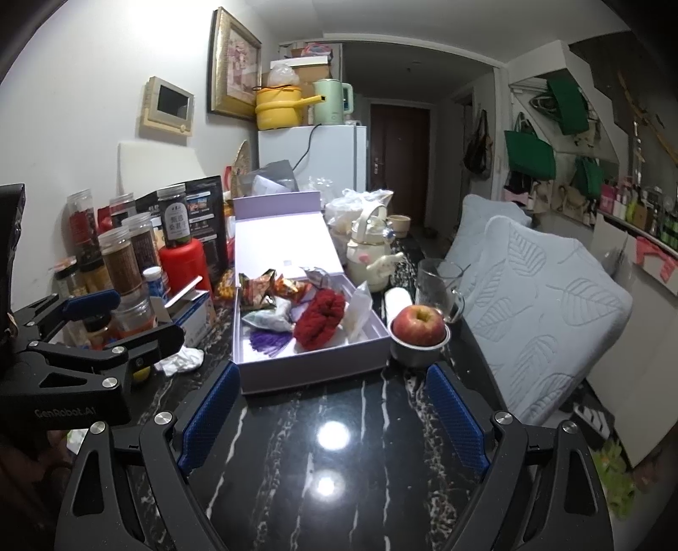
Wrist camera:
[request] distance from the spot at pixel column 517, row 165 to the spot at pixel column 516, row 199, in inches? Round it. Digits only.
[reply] 11
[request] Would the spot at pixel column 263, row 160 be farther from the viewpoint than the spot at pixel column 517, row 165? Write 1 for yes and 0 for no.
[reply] 0
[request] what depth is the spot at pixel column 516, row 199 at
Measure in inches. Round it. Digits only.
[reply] 59
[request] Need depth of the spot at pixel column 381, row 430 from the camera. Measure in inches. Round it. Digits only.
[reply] 11
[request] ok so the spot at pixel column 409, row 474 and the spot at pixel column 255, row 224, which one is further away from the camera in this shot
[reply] spot at pixel column 255, row 224
